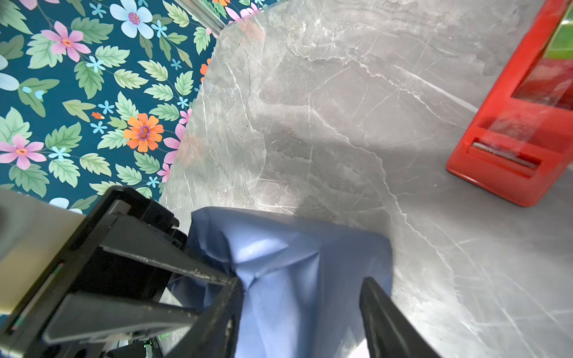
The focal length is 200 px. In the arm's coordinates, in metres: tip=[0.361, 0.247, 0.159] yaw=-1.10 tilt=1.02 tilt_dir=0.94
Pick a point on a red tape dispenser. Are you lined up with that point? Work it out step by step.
Red tape dispenser: pixel (521, 139)
Going straight down, the gripper lands at: (308, 285)
Gap right in the image: about 0.109 m
Gap up in the image: about 0.071 m
Image right, in the arm's axes = (cos(yaw), sin(yaw)) = (cos(-1.10), sin(-1.10)) = (0.454, -0.891)
Image up, in the arm's axes = (-sin(yaw), cos(yaw)) = (0.891, 0.454)
Move = gap right * image right + gap up * image up = 0.109 * (0.454, -0.891) + 0.071 * (0.891, 0.454) = (0.113, -0.065) m
New position = tip + move = (0.361, 0.247) + (0.113, -0.065) = (0.474, 0.182) m
Distance to move = sqrt(0.113^2 + (-0.065)^2) = 0.130 m
Lined up (within 0.02 m)? 0.130 >= 0.02, so no
